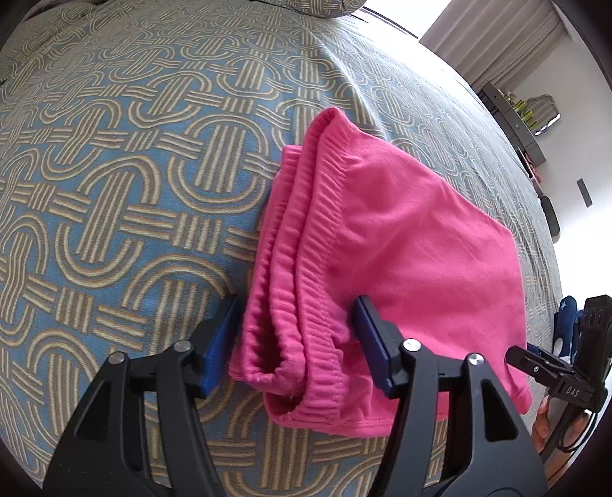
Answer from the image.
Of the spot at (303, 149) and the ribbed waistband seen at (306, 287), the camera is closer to the ribbed waistband seen at (306, 287).
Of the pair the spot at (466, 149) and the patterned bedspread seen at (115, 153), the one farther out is the spot at (466, 149).
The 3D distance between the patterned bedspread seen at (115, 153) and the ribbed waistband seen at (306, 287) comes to 6.2 in.
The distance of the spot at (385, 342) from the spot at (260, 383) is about 2.0 in.
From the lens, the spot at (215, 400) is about 3.8 in away.
